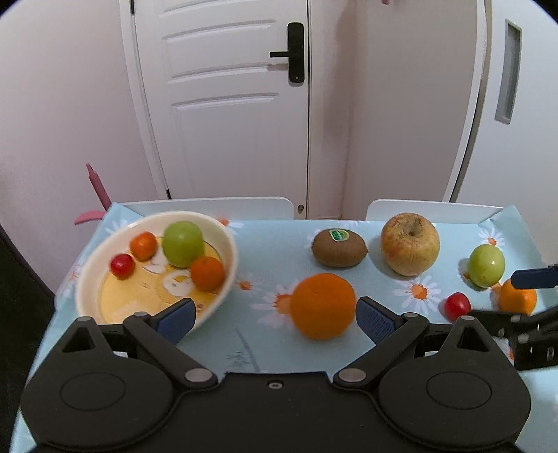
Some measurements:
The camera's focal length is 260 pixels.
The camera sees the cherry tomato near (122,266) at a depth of 27.3 centimetres.
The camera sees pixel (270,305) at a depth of 26.3 centimetres.
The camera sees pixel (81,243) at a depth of 74.7 centimetres.
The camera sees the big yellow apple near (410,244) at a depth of 24.9 centimetres.
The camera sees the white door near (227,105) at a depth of 102.9 centimetres.
